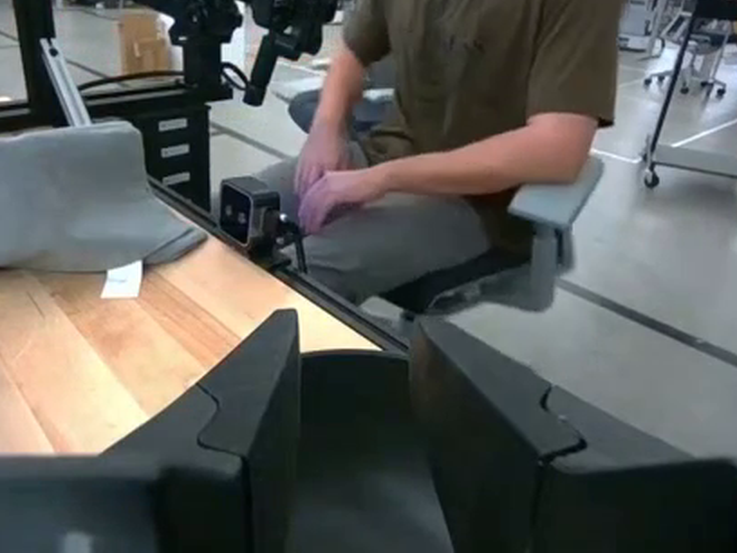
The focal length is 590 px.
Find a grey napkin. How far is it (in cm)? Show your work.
Position in the image: (38, 201)
Opposite edges: (34, 132), (53, 270)
Apparent size = √((53 - 34)² + (270 - 132)²) = 139 px
Real size ≈ 10.1 cm
Depth = focal length · real size / apparent size = 590 · 10.1 / 139 = 42.9 cm
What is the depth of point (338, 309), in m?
0.41
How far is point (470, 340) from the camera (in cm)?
9.0
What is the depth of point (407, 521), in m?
0.25
